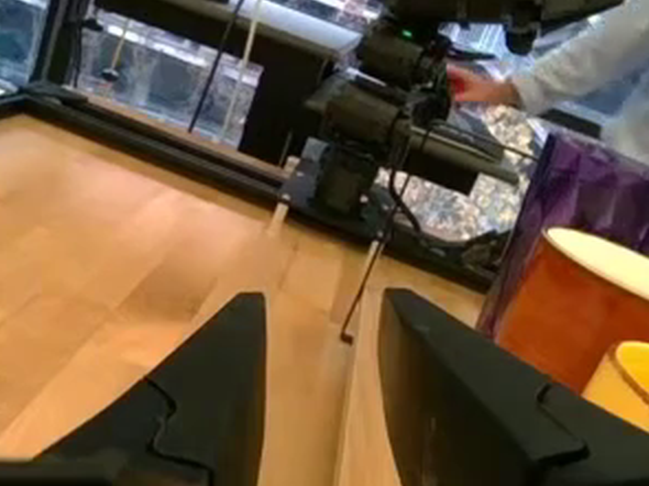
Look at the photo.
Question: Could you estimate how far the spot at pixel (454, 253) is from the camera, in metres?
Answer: about 0.82m

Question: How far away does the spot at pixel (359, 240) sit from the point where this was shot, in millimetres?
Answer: about 784mm

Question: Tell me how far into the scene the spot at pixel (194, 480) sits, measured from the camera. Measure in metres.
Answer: about 0.06m

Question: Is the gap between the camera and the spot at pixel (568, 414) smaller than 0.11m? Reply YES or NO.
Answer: YES

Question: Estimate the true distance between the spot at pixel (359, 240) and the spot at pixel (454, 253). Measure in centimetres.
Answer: about 12cm

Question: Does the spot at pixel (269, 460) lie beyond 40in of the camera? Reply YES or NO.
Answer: NO

